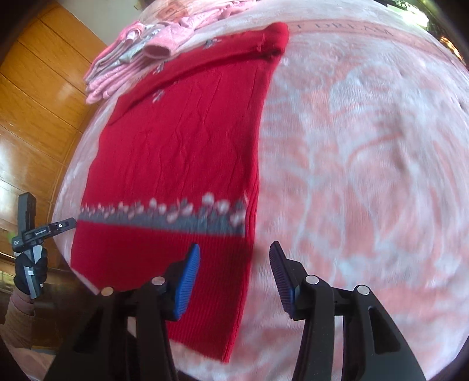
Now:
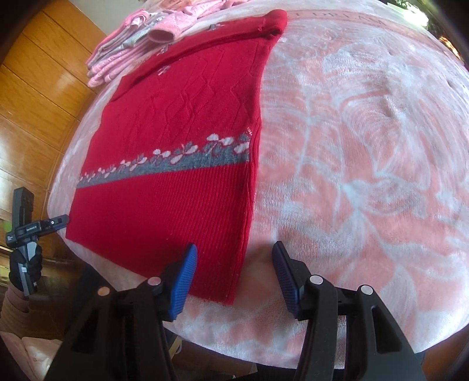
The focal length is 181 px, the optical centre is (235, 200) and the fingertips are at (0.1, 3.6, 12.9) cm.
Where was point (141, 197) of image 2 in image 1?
[141, 251]
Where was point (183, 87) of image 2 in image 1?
[177, 123]
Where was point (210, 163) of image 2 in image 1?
[206, 230]
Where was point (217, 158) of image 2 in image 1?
[213, 225]
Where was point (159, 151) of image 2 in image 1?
[156, 203]
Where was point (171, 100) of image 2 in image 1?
[165, 139]
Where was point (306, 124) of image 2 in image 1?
[308, 186]
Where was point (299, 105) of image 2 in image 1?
[301, 160]
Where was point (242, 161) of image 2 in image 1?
[238, 234]
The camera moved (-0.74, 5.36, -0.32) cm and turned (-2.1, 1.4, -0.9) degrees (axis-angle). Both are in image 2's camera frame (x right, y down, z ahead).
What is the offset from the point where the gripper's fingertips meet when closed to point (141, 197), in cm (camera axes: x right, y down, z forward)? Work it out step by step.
Match in image 1: (141, 251)
Lens distortion: too large to triangulate
Estimated depth ≈ 18.7 cm
Right of the camera ≈ -10.7 cm
Down from the camera ≈ -0.3 cm
Offset = (right, down, depth) − fingertips = (-10.7, -0.3, 18.7) − (0.1, 3.6, 12.9) = (-10.8, -3.9, 5.8) cm
Between the fingers? no
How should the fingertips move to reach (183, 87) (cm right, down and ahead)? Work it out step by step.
Match in image 1: (177, 123)
Lens distortion: too large to triangulate
Estimated depth ≈ 22.9 cm
Right of the camera ≈ -8.0 cm
Down from the camera ≈ -17.3 cm
Offset = (right, down, depth) − fingertips = (-8.0, -17.3, 22.9) − (0.1, 3.6, 12.9) = (-8.1, -20.9, 10.0) cm
Between the fingers? no
